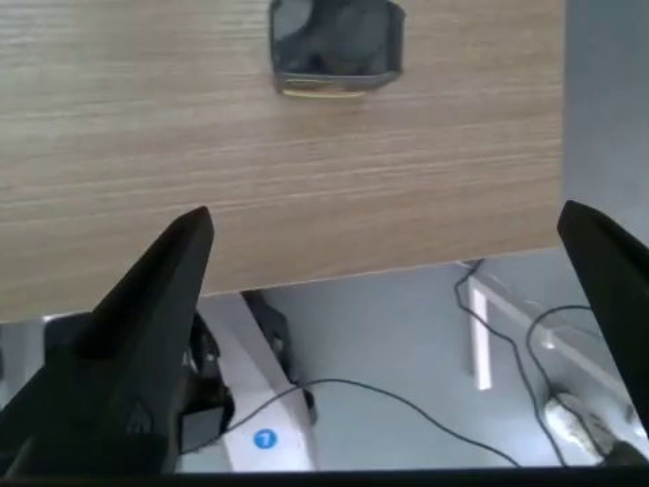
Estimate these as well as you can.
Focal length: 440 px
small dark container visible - Yes
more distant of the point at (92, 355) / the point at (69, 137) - The point at (69, 137)
